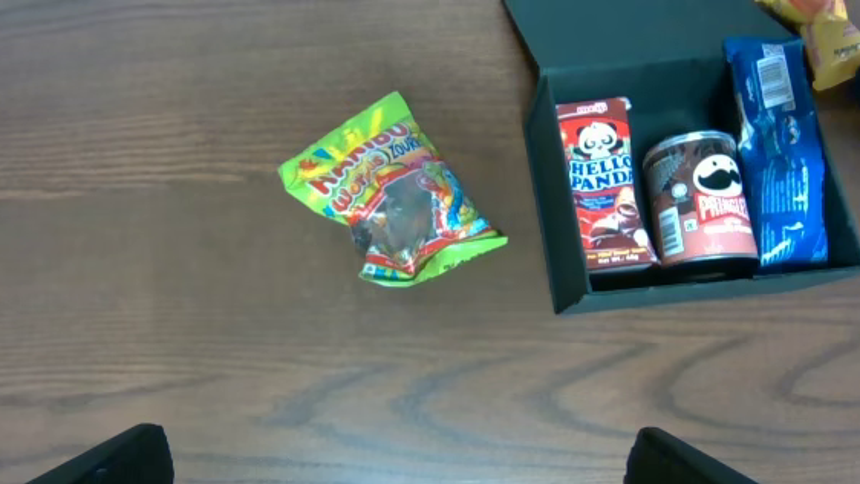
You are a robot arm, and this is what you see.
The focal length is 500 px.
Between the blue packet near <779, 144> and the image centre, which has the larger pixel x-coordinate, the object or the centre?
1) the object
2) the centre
1
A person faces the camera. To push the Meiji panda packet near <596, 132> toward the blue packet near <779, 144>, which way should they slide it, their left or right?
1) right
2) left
2
